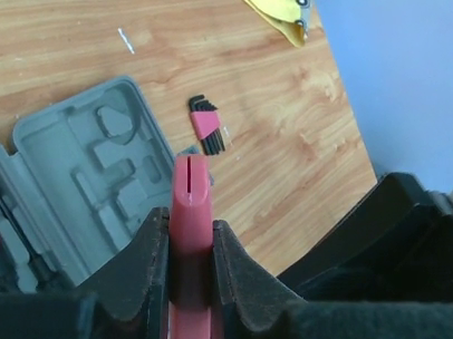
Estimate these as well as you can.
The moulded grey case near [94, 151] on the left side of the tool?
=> Yes
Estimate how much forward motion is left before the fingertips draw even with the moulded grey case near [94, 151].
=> 15.3 cm
